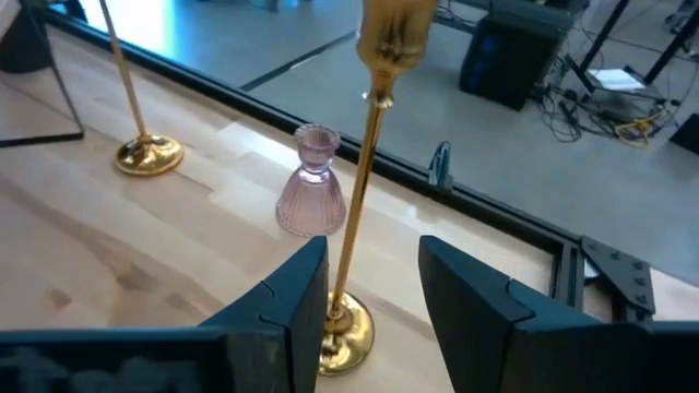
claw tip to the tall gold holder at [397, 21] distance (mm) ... 70
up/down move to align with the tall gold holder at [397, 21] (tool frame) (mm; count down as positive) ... -67
